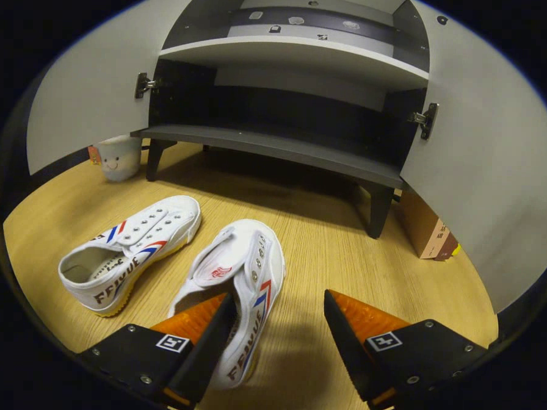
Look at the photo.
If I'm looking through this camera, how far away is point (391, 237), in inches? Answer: Around 12.7 inches
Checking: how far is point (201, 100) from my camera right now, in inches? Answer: Around 17.4 inches
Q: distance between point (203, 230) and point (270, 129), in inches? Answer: Around 11.2 inches
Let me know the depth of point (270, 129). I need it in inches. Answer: Around 15.9 inches
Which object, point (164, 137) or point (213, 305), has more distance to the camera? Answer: Point (164, 137)
